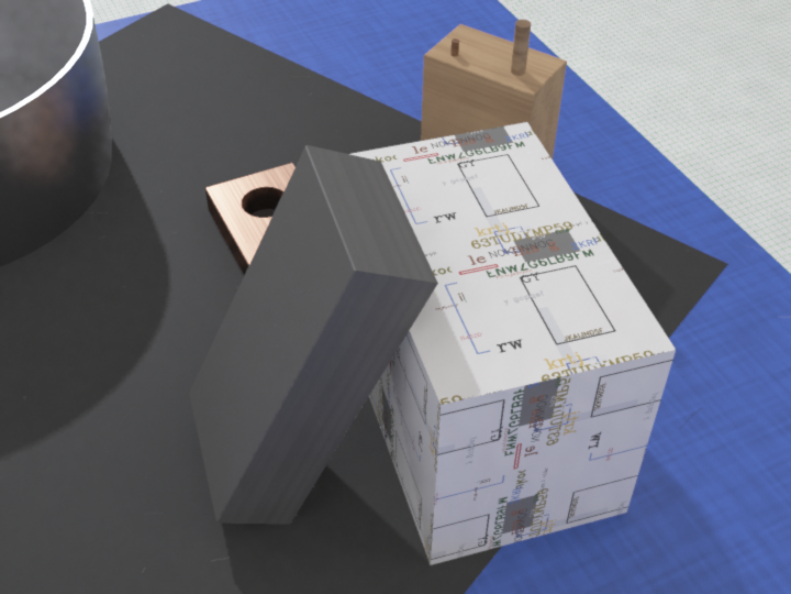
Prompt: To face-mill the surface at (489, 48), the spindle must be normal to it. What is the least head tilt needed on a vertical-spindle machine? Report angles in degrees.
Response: 0

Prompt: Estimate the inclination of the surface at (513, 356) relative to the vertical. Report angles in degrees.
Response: 90

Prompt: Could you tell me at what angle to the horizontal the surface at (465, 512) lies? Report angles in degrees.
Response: 90

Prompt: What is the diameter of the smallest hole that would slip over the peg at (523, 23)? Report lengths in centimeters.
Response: 0.8

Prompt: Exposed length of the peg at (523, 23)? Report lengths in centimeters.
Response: 2.7

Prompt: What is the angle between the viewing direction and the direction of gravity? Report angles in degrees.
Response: 44

